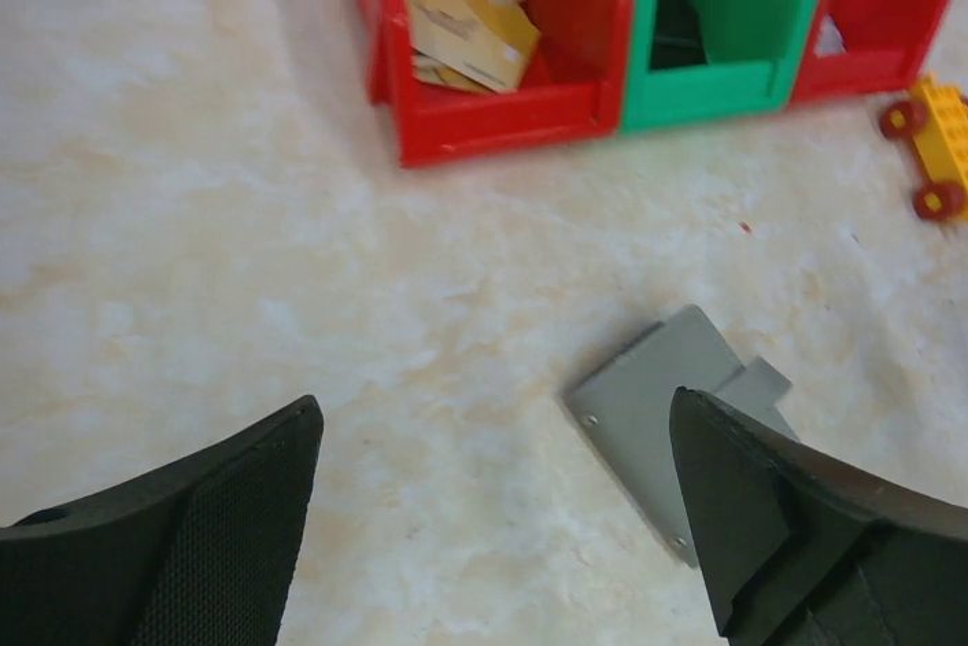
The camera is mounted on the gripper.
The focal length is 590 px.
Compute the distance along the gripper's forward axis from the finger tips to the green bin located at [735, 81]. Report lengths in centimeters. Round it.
It's 24 cm.
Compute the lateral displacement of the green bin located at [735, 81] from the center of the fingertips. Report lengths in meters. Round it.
Something like 0.13 m to the right.
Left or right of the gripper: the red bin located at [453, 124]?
The red bin located at [453, 124]? left.
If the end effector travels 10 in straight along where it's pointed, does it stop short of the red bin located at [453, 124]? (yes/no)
No
